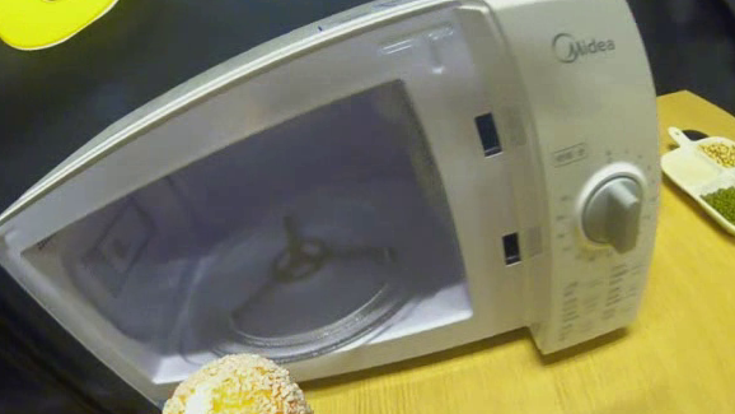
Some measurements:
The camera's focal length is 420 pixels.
Along the viewing direction, how far away is pixel (279, 310) (inches)? A rough figure will do.

Roughly 12 inches

What distance is pixel (192, 350) from the camera at (inches)? A rough figure will do.

Roughly 11 inches

depth from camera for pixel (207, 120)
Report lengths in inches. A rough figure will do.

Roughly 6 inches

distance from camera to pixel (294, 408) (inches)? A rough figure will do.

Roughly 5 inches

For this image, determine the depth of pixel (396, 352). Report lengths in inches. A rough figure will do.

Roughly 10 inches

what's the gap in depth from pixel (219, 306) to pixel (240, 43)
Report lengths in inches. A rough figure will do.

Roughly 9 inches

